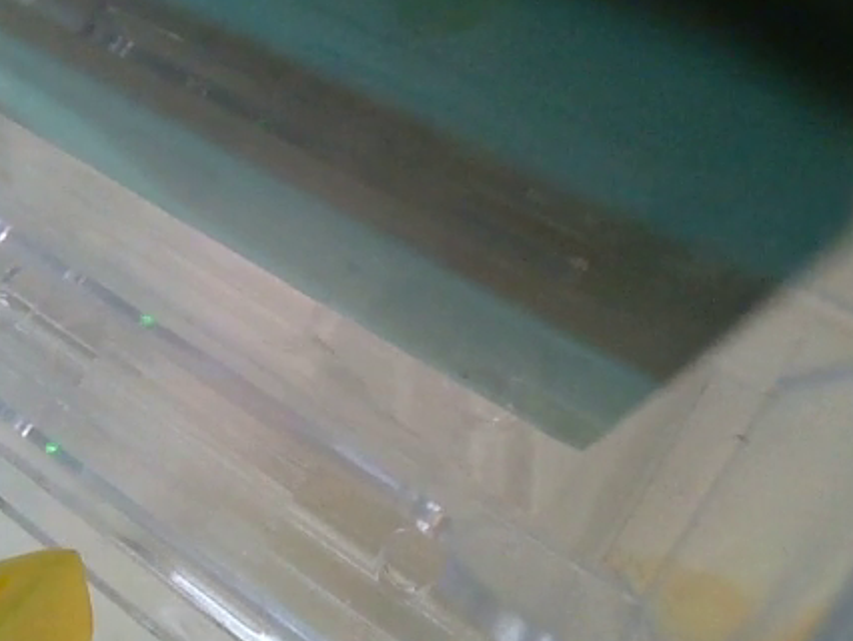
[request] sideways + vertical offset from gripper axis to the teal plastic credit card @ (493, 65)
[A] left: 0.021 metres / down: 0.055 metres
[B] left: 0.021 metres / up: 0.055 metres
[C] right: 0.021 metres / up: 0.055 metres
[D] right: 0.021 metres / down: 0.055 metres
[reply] C
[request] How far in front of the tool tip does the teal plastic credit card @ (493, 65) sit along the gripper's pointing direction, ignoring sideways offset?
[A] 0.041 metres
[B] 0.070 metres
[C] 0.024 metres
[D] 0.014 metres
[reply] A
